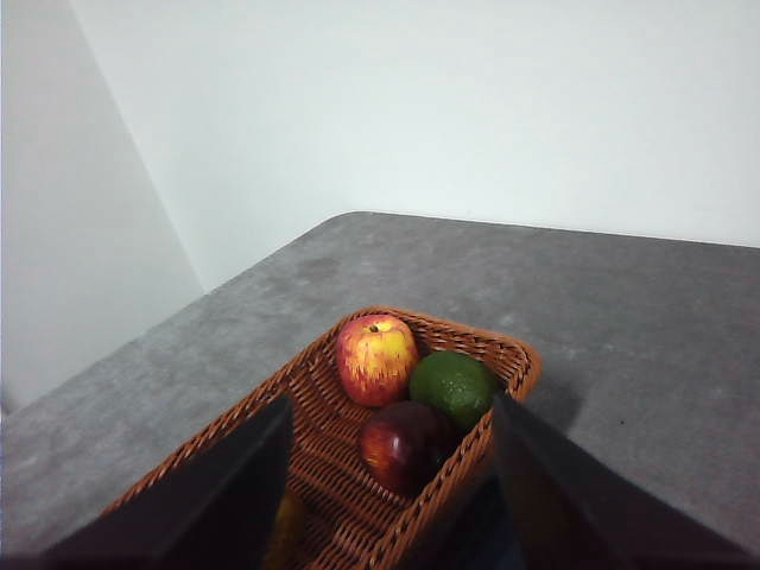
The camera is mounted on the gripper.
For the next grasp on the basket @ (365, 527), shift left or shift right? Left.
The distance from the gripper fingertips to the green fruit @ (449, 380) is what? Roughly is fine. 27 cm.
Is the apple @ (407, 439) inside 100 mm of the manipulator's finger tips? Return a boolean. False
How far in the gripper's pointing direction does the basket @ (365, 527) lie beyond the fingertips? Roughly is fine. 17 cm.
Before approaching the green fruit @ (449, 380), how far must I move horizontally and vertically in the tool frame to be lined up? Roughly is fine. 4 cm right / 13 cm down.
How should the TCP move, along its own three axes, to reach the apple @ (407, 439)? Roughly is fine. 1 cm right / 15 cm down / 18 cm forward.
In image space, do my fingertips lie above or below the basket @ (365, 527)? Above.
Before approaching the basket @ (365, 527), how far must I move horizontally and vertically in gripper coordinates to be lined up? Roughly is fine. 2 cm left / 21 cm down.
